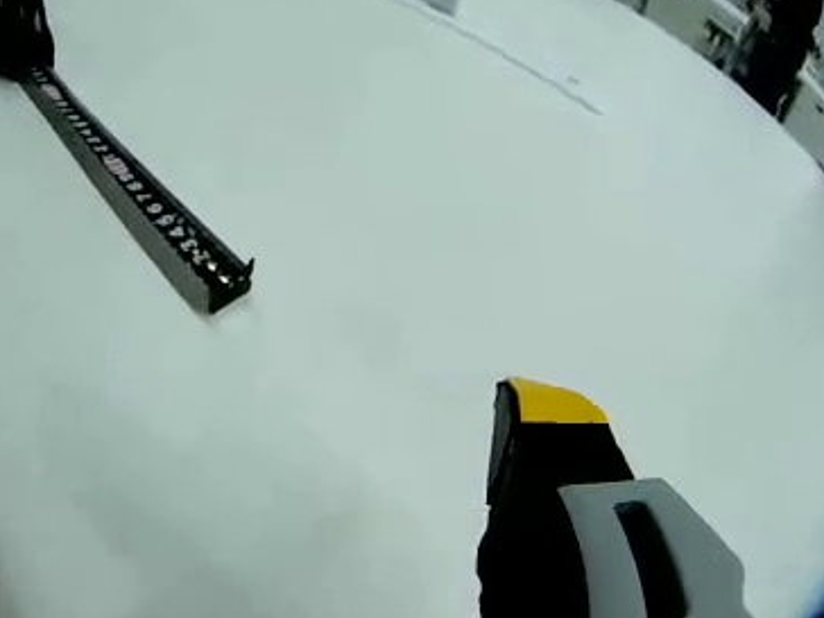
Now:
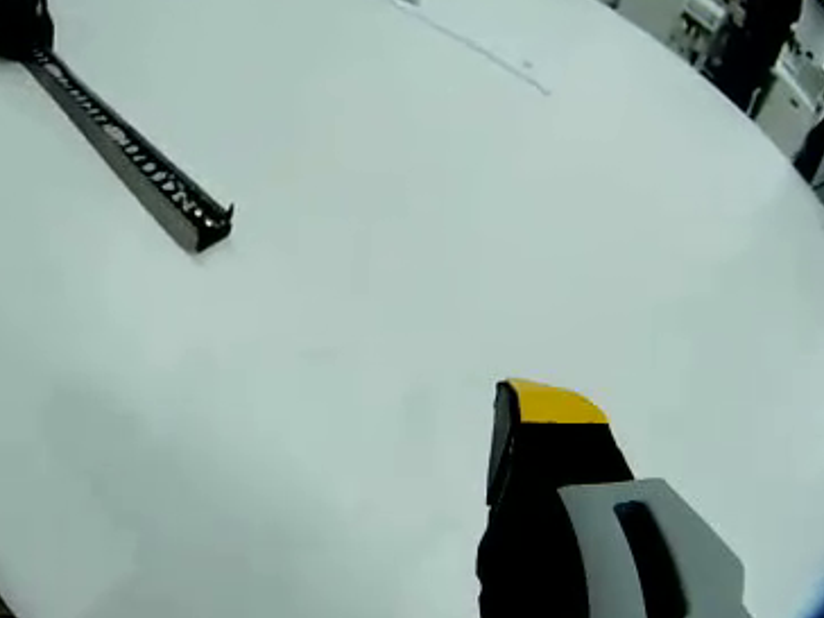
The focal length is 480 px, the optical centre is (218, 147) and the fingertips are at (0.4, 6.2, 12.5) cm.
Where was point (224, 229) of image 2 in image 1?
[242, 286]
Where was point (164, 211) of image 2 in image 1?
[171, 263]
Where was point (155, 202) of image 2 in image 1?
[161, 252]
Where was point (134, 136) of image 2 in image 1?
[138, 171]
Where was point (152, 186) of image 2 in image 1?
[158, 233]
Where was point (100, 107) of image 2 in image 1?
[101, 135]
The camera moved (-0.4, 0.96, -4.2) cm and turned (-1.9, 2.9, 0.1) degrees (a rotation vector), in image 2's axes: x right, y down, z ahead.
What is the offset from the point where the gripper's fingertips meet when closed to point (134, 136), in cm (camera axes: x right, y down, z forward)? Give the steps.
In image 1: (138, 171)
Lens distortion: small
Corrected for the turn = (138, 171) rotated by (1.9, -2.9, -0.1) degrees = (113, 155)
Disparity in x = 113 - 134 = -21 px
Pixels from centre = 113 - 218 = -105 px
Depth = (focal length * move right - pixels from centre * move ahead) / disparity = (480 * (-0.4) - (-105) * (-4.2)) / (-21) = (-192 - 441) / (-21) = -633 / (-21) = 30.1 cm
Right of the camera = (x - centre x) * depth / focal length = (134 - 218) * 30.1 / 480 = -5.3 cm
Down from the camera = (y - centre y) * depth / focal length = (136 - 147) * 30.1 / 480 = -0.7 cm
From the fingertips = (right, down, depth) - fingertips = (-5.3, -0.7, 30.1) - (0.4, 6.2, 12.5) = (-5.7, -6.9, 17.6) cm
If I closed now, would that point be between the fingertips? no
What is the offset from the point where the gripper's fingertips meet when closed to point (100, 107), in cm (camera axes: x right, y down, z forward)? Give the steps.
In image 1: (101, 135)
Lens distortion: small
Corrected for the turn = (101, 135) rotated by (1.9, -2.9, -0.1) degrees = (75, 119)
Disparity in x = 75 - 100 = -25 px
Pixels from centre = 75 - 218 = -143 px
Depth = (focal length * move right - pixels from centre * move ahead) / disparity = (480 * (-0.4) - (-143) * (-4.2)) / (-25) = (-192 - 600.6) / (-25) = -792.6 / (-25) = 31.7 cm
Right of the camera ~ -8.0 cm
Down from the camera ~ -2.7 cm
From the fingertips = (right, down, depth) - fingertips = (-8.0, -2.7, 31.7) - (0.4, 6.2, 12.5) = (-8.4, -8.9, 19.2) cm
If I closed now, would that point be between the fingertips? no
